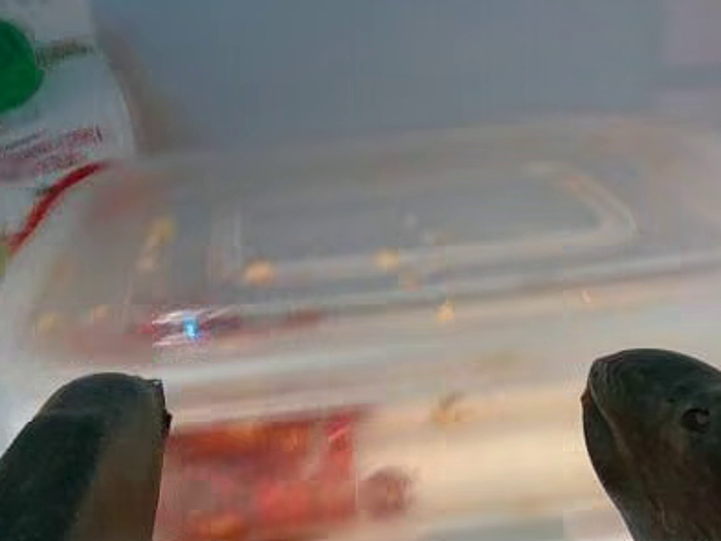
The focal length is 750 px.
Question: In this picture, how far from the camera is pixel (604, 453)?
Answer: About 0.097 m

Question: Work out how far pixel (112, 389) is from the camera's viewpoint.
Answer: About 0.084 m

Question: How far apart are pixel (604, 453) and pixel (630, 437) in real space, point to point?
Answer: About 0.010 m

Question: How far into the scene is pixel (630, 437), counting from the camera?
Answer: About 0.088 m

